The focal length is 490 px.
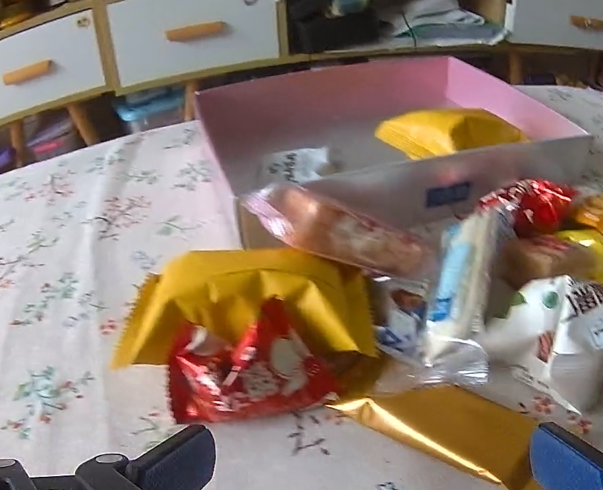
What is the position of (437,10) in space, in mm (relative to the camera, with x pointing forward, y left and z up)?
(1087, -310, 587)

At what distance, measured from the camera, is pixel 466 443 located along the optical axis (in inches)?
6.44

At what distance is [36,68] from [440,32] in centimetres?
92.6

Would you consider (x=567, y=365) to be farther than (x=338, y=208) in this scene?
No

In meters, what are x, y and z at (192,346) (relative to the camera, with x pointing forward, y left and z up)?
(0.197, 0.046, -0.041)

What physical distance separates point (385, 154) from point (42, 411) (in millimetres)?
298

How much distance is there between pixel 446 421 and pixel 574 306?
0.227 feet

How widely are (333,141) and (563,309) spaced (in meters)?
0.26

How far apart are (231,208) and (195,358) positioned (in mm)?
97

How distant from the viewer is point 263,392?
18.9cm

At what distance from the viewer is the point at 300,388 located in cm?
19.7

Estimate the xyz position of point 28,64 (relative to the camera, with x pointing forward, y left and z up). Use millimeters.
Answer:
(939, 626, 421)

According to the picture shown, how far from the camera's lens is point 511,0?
1038 mm

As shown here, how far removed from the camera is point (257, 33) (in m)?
1.02

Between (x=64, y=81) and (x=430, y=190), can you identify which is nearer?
(x=430, y=190)

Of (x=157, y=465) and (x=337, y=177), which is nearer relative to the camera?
(x=157, y=465)

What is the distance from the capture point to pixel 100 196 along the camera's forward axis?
1.226 ft

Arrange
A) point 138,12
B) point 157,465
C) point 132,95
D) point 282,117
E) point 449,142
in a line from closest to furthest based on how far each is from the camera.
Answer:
point 157,465, point 449,142, point 282,117, point 138,12, point 132,95

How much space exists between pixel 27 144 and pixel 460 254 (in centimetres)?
120.0

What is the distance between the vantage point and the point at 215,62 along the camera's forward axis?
104.4 centimetres

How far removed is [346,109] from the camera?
44.6 cm

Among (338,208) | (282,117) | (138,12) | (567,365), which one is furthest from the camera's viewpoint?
(138,12)

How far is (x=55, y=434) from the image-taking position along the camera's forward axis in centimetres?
20.6
